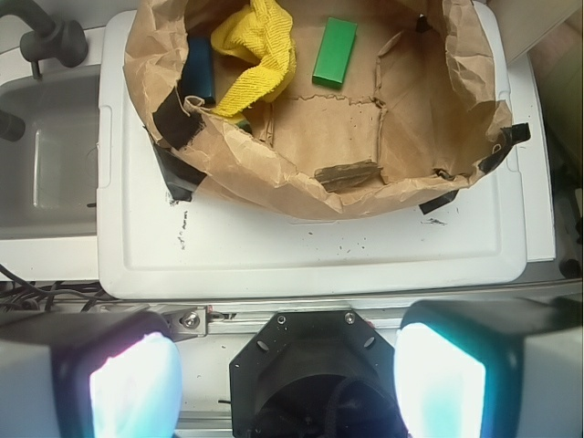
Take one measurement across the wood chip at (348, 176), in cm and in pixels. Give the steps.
Physical size ≈ 2.3 cm
Opposite edges: (346, 164), (350, 187)
Apparent size = sqrt((350 - 346)^2 + (187 - 164)^2) = 23 px
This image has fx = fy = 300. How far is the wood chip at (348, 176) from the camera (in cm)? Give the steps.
Depth = focal length * physical size / apparent size = 300 * 2.3 / 23 = 30.0 cm
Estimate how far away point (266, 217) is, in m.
0.294
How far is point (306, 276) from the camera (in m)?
0.291
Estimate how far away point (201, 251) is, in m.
0.292
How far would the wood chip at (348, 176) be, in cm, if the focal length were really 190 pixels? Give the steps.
Depth = focal length * physical size / apparent size = 190 * 2.3 / 23 = 19.0 cm
